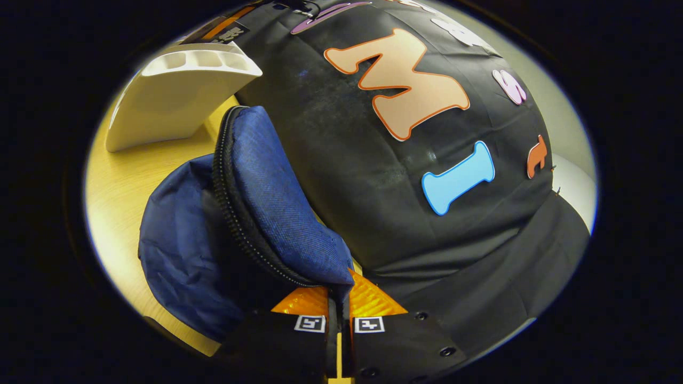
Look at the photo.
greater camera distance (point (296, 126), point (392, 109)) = point (296, 126)
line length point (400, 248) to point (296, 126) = 59.5 cm
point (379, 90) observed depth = 38.2 cm
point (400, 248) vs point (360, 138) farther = point (400, 248)
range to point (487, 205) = 50.5 cm
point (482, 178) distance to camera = 46.5 cm
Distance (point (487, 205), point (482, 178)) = 14.5 cm
